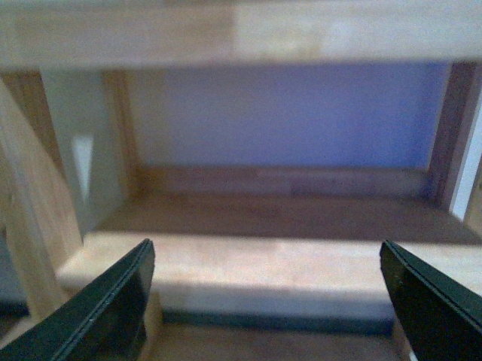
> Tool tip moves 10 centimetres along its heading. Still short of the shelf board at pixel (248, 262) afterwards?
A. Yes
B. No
A. Yes
